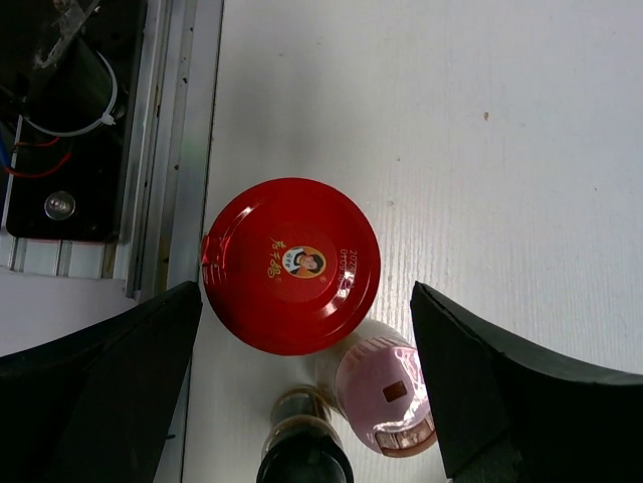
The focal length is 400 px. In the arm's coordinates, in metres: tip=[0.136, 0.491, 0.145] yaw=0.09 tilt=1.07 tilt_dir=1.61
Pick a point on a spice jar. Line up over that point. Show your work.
Spice jar: at (302, 456)
Going straight down, the gripper lands at: (305, 291)
Gap right in the image ≈ 0.001 m
Gap up in the image ≈ -0.066 m
Image right, in the arm's axes = (cos(yaw), sin(yaw)) = (cos(0.09), sin(0.09)) = (0.996, 0.090)
Image up, in the arm's axes = (-sin(yaw), cos(yaw)) = (-0.090, 0.996)
Move = gap right * image right + gap up * image up = 0.001 * (0.996, 0.090) + (-0.066) * (-0.090, 0.996) = (0.007, -0.066) m
Target = tip + move = (0.136, 0.491) + (0.007, -0.066) = (0.143, 0.425) m
Length of the move = sqrt(0.007^2 + (-0.066)^2) = 0.066 m
Already lined up (within 0.02 m)? 0.066 >= 0.02, so no
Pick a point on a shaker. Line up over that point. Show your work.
Shaker: at (387, 397)
Going straight down, the gripper lands at: (305, 291)
Gap right in the image ≈ 0.036 m
Gap up in the image ≈ -0.043 m
Image right, in the arm's axes = (cos(yaw), sin(yaw)) = (cos(0.09), sin(0.09)) = (0.996, 0.090)
Image up, in the arm's axes = (-sin(yaw), cos(yaw)) = (-0.090, 0.996)
Move = gap right * image right + gap up * image up = 0.036 * (0.996, 0.090) + (-0.043) * (-0.090, 0.996) = (0.040, -0.040) m
Target = tip + move = (0.136, 0.491) + (0.040, -0.040) = (0.176, 0.451) m
Length of the move = sqrt(0.040^2 + (-0.040)^2) = 0.057 m
Already lined up (within 0.02 m)? 0.057 >= 0.02, so no
